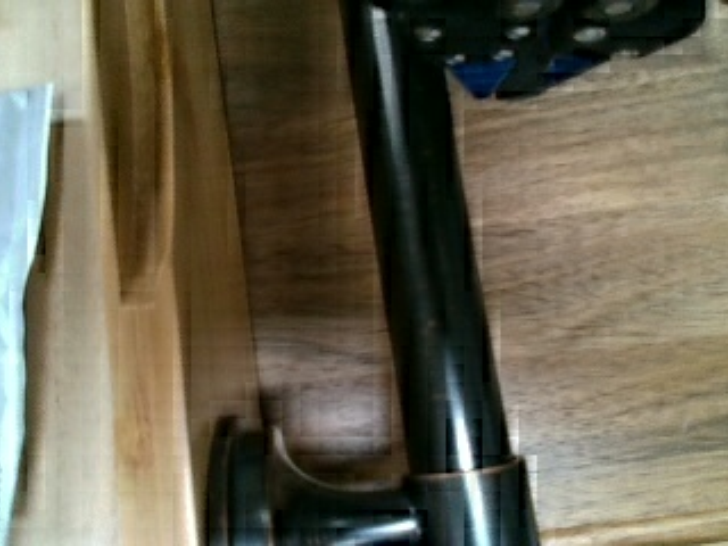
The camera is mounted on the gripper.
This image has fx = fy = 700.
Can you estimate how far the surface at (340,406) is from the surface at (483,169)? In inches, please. 3.4 inches
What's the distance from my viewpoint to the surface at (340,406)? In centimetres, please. 21.0 centimetres
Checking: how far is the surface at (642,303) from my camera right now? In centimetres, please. 21.6 centimetres
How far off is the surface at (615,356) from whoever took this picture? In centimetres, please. 21.4 centimetres
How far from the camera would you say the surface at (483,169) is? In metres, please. 0.223 metres
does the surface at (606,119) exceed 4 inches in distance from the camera yes
